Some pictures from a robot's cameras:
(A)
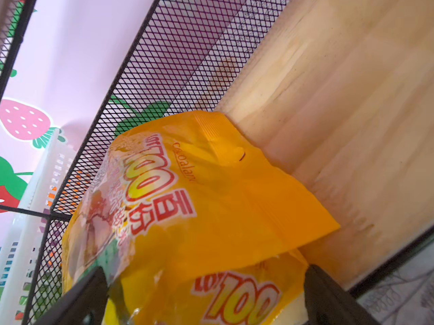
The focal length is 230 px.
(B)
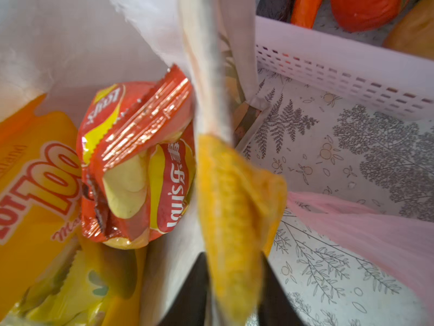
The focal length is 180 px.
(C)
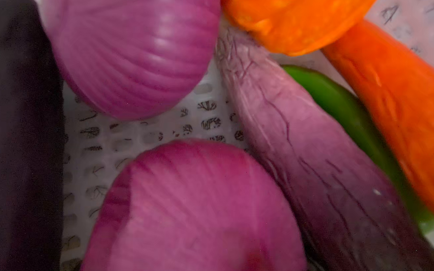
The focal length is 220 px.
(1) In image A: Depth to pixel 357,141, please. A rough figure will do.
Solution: 11 centimeters
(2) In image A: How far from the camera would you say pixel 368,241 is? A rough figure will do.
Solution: 10 centimeters
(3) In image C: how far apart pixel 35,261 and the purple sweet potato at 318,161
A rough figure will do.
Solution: 10 centimeters
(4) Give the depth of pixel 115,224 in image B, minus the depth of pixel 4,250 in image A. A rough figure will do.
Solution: -28 centimeters
